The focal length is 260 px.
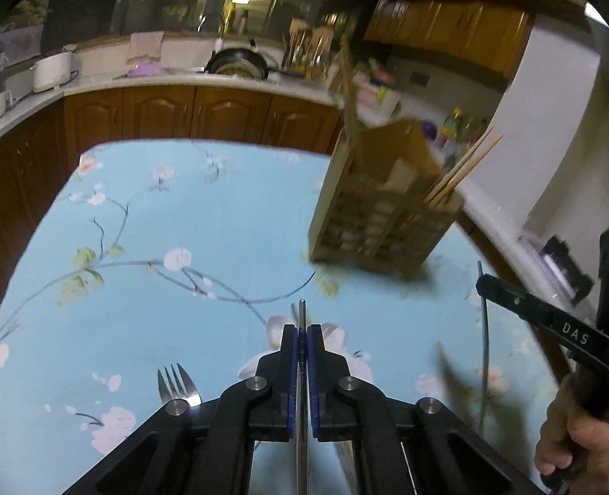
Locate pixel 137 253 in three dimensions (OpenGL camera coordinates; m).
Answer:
(-0.176, -0.003, -0.235)

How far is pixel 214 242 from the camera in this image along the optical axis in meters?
0.279

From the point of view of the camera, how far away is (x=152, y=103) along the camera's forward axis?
2.922 ft

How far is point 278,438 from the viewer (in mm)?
61

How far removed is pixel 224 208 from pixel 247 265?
0.338ft

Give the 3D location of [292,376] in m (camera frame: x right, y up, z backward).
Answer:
(-0.004, -0.044, -0.082)

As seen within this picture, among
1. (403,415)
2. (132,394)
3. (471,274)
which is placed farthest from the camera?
(471,274)

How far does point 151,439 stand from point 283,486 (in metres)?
0.139

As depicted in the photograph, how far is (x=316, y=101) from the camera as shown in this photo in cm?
111.9

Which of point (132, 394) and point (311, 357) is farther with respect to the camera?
point (132, 394)

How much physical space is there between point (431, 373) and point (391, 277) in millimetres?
133

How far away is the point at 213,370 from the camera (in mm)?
177

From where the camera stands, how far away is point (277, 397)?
7.1 centimetres

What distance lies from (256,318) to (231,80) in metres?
1.114

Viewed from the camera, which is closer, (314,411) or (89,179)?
(314,411)

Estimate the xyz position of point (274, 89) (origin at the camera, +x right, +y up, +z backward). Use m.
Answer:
(-0.134, 0.724, -1.029)

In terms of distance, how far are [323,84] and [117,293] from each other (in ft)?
5.390

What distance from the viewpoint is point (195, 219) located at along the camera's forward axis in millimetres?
298

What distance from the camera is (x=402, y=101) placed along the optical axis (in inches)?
59.41

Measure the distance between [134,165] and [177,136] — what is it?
2.819ft

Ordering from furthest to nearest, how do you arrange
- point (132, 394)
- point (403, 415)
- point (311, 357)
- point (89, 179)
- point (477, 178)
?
point (477, 178)
point (89, 179)
point (132, 394)
point (311, 357)
point (403, 415)

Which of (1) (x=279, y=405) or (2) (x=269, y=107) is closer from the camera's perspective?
(1) (x=279, y=405)

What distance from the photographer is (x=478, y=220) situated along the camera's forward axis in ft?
1.720
